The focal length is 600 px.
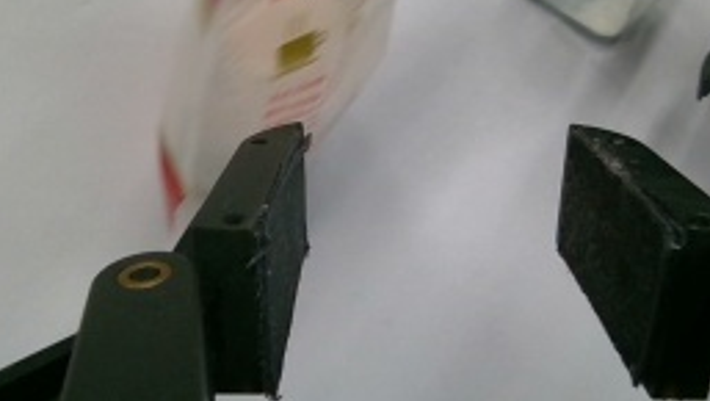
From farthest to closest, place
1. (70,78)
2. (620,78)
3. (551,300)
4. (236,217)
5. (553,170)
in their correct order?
1. (620,78)
2. (553,170)
3. (551,300)
4. (70,78)
5. (236,217)

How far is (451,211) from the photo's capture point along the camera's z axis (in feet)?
0.85

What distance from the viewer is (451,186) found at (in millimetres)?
264

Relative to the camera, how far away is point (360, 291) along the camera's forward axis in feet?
0.77

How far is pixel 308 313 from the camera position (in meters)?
0.23

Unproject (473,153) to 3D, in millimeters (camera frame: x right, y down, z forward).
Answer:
(55, -22, 275)

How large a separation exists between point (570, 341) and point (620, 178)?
191 mm

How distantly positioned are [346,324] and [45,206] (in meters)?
0.12

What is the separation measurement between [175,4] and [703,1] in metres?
0.32

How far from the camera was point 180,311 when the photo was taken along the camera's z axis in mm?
65

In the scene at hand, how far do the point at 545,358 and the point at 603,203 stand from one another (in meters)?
0.18

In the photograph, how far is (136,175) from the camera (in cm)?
22.8

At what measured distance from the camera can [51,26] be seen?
0.24m

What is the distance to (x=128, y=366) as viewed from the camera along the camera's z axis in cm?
5.8

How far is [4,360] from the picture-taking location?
19.6 centimetres

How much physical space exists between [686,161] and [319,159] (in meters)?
0.20

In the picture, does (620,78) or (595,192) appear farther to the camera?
(620,78)

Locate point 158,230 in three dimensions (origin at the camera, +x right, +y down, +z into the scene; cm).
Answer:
(-7.1, 1.1, 22.2)

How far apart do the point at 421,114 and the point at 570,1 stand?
0.360 ft

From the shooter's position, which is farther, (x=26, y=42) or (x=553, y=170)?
(x=553, y=170)

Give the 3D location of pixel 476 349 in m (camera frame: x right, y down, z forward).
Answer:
(0.048, 0.059, 0.240)

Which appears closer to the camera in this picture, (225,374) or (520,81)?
(225,374)

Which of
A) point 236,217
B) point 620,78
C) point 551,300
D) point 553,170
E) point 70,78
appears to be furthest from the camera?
point 620,78
